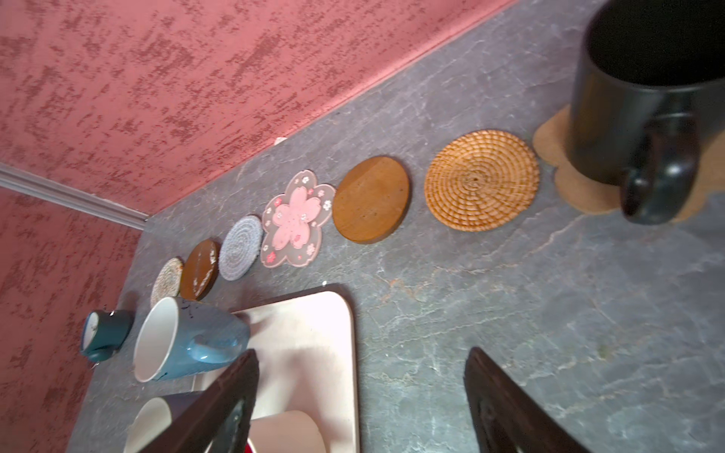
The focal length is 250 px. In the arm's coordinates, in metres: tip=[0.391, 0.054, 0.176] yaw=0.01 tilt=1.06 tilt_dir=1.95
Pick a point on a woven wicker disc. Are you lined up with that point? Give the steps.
Woven wicker disc: pixel (482, 180)
Spot straight below the gripper: (461, 368)
Gap right in the picture ≈ 0.049 m
Gap up in the picture ≈ 0.158 m
Picture right, in the arm's axes = (cos(yaw), sin(yaw)) = (cos(0.01), sin(0.01)) = (1.000, 0.010)
Picture up, in the arm's axes = (-sin(yaw), cos(yaw)) = (-0.010, 1.000)
Move = gap right × picture right + gap up × picture up = 0.049 × (1.000, 0.010) + 0.158 × (-0.010, 1.000) = (0.047, 0.158) m
Goal = tip + move = (0.391, 0.054) + (0.047, 0.158) = (0.438, 0.212) m
Length of the move = √(0.047² + 0.158²) = 0.165 m
Lined up (within 0.02 m)? 0.165 ≥ 0.02, so no
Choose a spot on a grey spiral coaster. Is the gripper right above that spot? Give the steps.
Grey spiral coaster: pixel (240, 247)
Spot straight below the gripper: (461, 368)
Gap right in the picture ≈ -0.330 m
Gap up in the picture ≈ 0.165 m
Picture right, in the arm's axes = (cos(yaw), sin(yaw)) = (cos(0.01), sin(0.01)) = (1.000, 0.010)
Picture up, in the arm's axes = (-sin(yaw), cos(yaw)) = (-0.010, 1.000)
Move = gap right × picture right + gap up × picture up = -0.330 × (1.000, 0.010) + 0.165 × (-0.010, 1.000) = (-0.332, 0.162) m
Goal = tip + move = (0.391, 0.054) + (-0.332, 0.162) = (0.059, 0.216) m
Length of the move = √((-0.332)² + 0.162²) = 0.369 m
Lined up (within 0.02 m)? 0.369 ≥ 0.02, so no
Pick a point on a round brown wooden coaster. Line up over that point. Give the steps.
Round brown wooden coaster: pixel (374, 191)
Spot straight below the gripper: (461, 368)
Gap right in the picture ≈ -0.071 m
Gap up in the picture ≈ 0.182 m
Picture right, in the arm's axes = (cos(yaw), sin(yaw)) = (cos(0.01), sin(0.01)) = (1.000, 0.010)
Picture up, in the arm's axes = (-sin(yaw), cos(yaw)) = (-0.010, 1.000)
Move = gap right × picture right + gap up × picture up = -0.071 × (1.000, 0.010) + 0.182 × (-0.010, 1.000) = (-0.073, 0.181) m
Goal = tip + move = (0.391, 0.054) + (-0.073, 0.181) = (0.318, 0.235) m
Length of the move = √((-0.073)² + 0.181²) = 0.195 m
Lined up before the move (within 0.02 m)? 0.195 ≥ 0.02, so no
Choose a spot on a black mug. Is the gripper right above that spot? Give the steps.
Black mug: pixel (648, 101)
Spot straight below the gripper: (461, 368)
Gap right in the picture ≈ 0.137 m
Gap up in the picture ≈ 0.119 m
Picture right, in the arm's axes = (cos(yaw), sin(yaw)) = (cos(0.01), sin(0.01)) = (1.000, 0.010)
Picture up, in the arm's axes = (-sin(yaw), cos(yaw)) = (-0.010, 1.000)
Move = gap right × picture right + gap up × picture up = 0.137 × (1.000, 0.010) + 0.119 × (-0.010, 1.000) = (0.136, 0.120) m
Goal = tip + move = (0.391, 0.054) + (0.136, 0.120) = (0.527, 0.174) m
Length of the move = √(0.136² + 0.120²) = 0.181 m
Lined up (within 0.02 m)? 0.181 ≥ 0.02, so no
